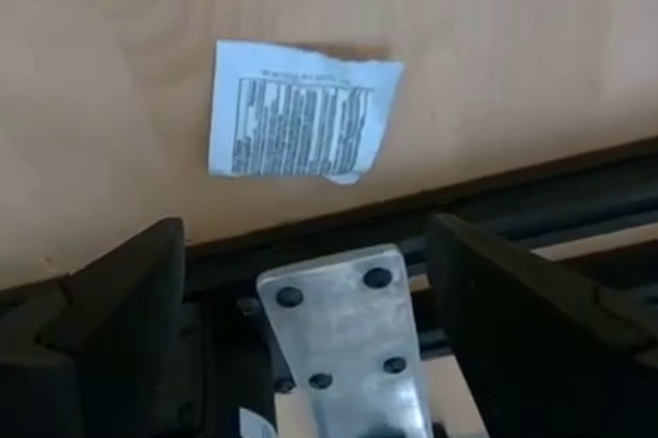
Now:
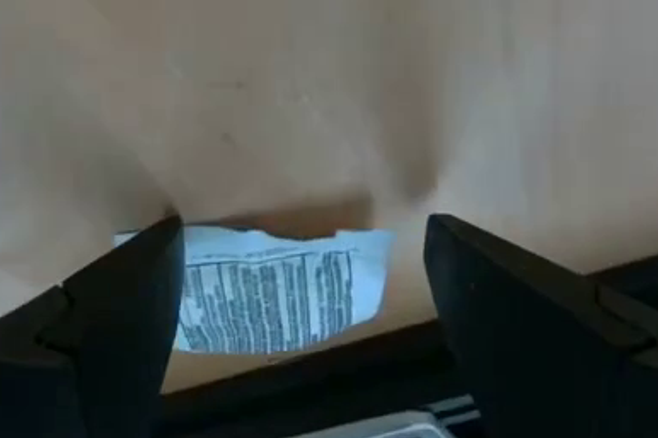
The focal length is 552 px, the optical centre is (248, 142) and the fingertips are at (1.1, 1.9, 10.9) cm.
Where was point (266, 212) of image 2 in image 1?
[323, 41]
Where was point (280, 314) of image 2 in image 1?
[312, 134]
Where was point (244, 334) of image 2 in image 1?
[280, 153]
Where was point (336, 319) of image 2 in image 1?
[347, 152]
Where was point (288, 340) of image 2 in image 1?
[311, 160]
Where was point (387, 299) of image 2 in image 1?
[383, 154]
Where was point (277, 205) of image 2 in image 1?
[329, 39]
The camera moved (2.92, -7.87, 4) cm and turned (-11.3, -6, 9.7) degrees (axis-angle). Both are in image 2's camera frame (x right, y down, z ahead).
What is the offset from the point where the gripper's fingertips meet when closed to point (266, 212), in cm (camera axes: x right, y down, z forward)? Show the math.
Same point in image 1: (323, 41)
Lens distortion: small
With the camera's turn undone = (323, 41) rotated by (11.3, 6, -9.7) degrees = (360, -98)
Disparity in y = -98 − 212 = -310 px
Pixels from centre = -98 − 142 = -240 px
Depth = (focal length × move down − pixels from centre × move ahead) / disparity = (552 × (-7.87) − (-240) × 4) / (-310) = (-4344.24 − (-960)) / (-310) = -3384.24 / (-310) = 10.9 cm
Right of the camera = (x − centre x) × depth / focal length = (266 − 248) × 10.9 / 552 = 0.4 cm
Down from the camera = (y − centre y) × depth / focal length = (212 − 142) × 10.9 / 552 = 1.4 cm
Offset = (right, down, depth) − fingertips = (0.4, 1.4, 10.9) − (1.1, 1.9, 10.9) = (-0.7, -0.5, 0.0) cm
Between the fingers? yes
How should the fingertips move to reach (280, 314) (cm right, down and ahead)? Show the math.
Same point in image 1: (312, 134)
Lens distortion: small
With the camera's turn undone = (312, 134) rotated by (11.3, 6, -9.7) degrees = (362, 6)
Disparity in y = 6 − 314 = -308 px
Pixels from centre = 6 − 142 = -136 px
Depth = (focal length × move down − pixels from centre × move ahead) / disparity = (552 × (-7.87) − (-136) × 4) / (-308) = (-4344.24 − (-544)) / (-308) = -3800.24 / (-308) = 12.3 cm
Right of the camera = (x − centre x) × depth / focal length = (280 − 248) × 12.3 / 552 = 0.7 cm
Down from the camera = (y − centre y) × depth / focal length = (314 − 142) × 12.3 / 552 = 3.8 cm
Offset = (right, down, depth) − fingertips = (0.7, 3.8, 12.3) − (1.1, 1.9, 10.9) = (-0.4, 1.9, 1.4) cm
Between the fingers? no
